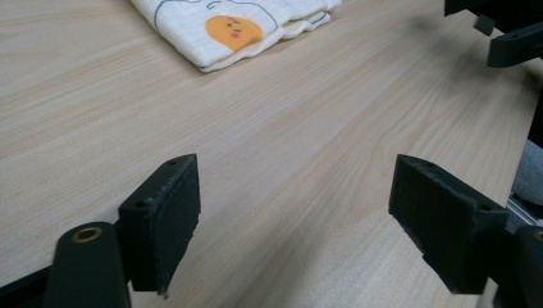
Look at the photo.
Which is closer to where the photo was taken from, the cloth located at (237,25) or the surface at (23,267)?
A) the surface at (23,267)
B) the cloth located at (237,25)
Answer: A)
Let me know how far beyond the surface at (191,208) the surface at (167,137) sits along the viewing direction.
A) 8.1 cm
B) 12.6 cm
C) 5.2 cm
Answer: C)
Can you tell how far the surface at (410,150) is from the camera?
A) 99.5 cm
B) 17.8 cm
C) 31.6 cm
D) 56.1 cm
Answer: B)
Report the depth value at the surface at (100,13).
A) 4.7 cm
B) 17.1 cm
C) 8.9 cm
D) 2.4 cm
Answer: B)
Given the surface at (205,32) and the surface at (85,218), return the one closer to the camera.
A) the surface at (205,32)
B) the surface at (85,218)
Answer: B)
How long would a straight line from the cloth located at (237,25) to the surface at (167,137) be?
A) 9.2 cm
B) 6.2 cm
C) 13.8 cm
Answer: A)
